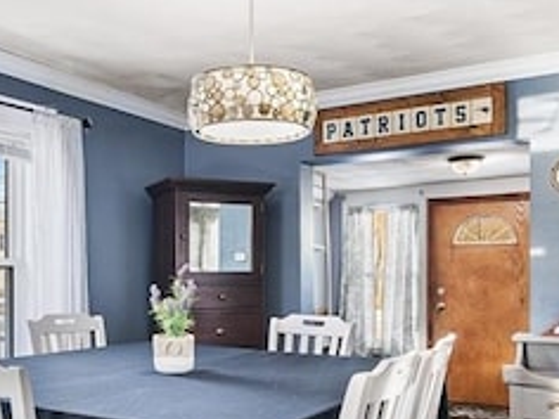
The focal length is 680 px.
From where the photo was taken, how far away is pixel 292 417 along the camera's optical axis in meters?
1.74

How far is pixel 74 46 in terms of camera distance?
11.7ft

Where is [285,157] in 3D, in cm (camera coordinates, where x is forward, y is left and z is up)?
(472, -3, 33)

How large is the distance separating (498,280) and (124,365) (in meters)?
4.38

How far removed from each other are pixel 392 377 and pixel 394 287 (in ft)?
16.2

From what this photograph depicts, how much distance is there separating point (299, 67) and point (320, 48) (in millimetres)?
305

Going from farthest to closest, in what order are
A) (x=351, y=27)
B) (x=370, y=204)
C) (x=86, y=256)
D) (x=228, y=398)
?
(x=370, y=204)
(x=86, y=256)
(x=351, y=27)
(x=228, y=398)

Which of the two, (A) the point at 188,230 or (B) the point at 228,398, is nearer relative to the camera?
(B) the point at 228,398

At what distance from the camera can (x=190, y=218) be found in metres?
4.45

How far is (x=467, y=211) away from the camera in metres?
6.37

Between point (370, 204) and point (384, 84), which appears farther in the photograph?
point (370, 204)

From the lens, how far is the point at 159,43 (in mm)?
3536

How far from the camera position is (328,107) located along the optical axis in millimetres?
4527

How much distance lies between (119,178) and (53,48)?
3.59 ft

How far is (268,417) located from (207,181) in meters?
2.82

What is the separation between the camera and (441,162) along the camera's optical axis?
5.50 meters

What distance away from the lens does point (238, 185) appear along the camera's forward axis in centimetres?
452

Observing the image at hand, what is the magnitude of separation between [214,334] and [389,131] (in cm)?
169

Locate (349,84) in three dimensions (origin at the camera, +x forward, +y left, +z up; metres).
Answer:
(4.34, -0.42, 0.75)

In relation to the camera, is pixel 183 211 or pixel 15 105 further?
pixel 183 211

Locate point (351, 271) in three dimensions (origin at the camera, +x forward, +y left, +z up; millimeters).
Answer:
(6741, -691, -630)

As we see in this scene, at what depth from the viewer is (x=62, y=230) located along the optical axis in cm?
385

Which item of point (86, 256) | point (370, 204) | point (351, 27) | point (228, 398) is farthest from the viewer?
point (370, 204)
